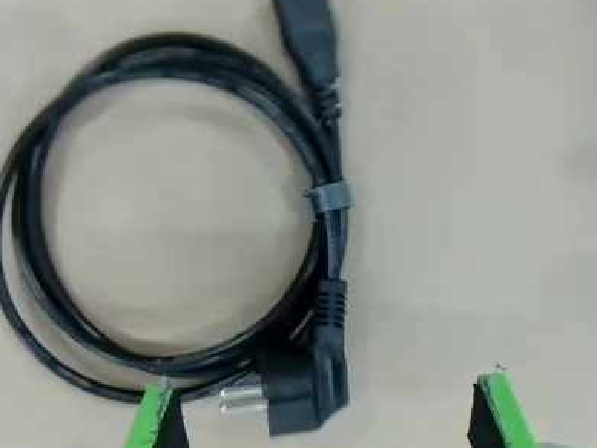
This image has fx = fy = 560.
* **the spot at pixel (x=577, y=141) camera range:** 0.26 m
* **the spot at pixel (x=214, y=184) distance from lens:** 0.24 m
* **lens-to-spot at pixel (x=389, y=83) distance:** 0.24 m
